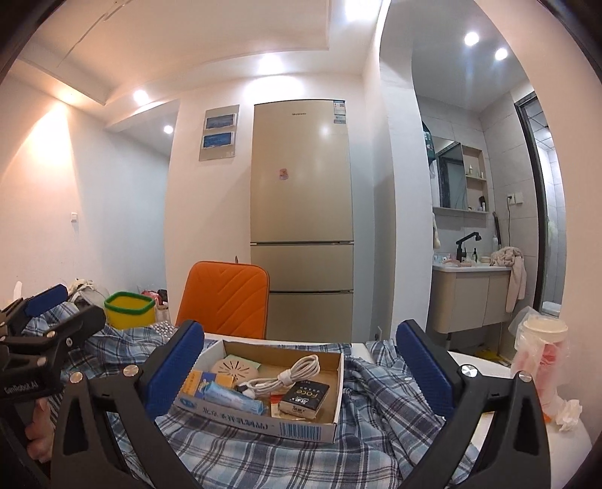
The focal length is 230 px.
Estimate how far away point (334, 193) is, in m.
1.127
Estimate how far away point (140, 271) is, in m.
2.734
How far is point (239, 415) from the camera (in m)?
0.225
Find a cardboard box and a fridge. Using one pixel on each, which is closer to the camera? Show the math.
Cardboard box: at (274, 360), depth ≈ 40.4 cm
Fridge: at (301, 218), depth ≈ 113.9 cm
Comparison: 40.4 < 113.9
Answer: cardboard box
